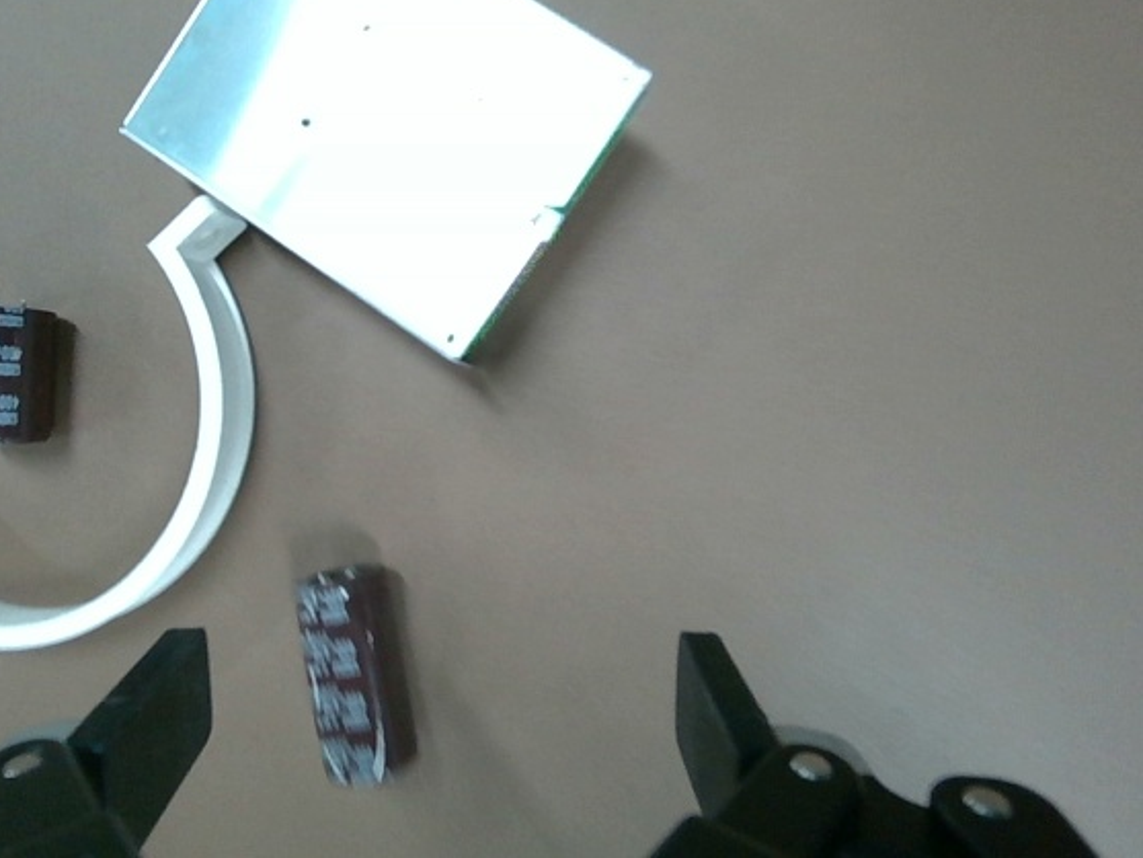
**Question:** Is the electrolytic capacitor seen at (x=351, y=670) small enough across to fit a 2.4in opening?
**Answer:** yes

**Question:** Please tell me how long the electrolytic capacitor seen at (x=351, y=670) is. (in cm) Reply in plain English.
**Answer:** Measured along its longest side, the electrolytic capacitor seen at (x=351, y=670) is about 6.6cm.

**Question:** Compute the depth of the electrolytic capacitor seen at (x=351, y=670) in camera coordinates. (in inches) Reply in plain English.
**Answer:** The range from the camera to the electrolytic capacitor seen at (x=351, y=670) is 9.6in.

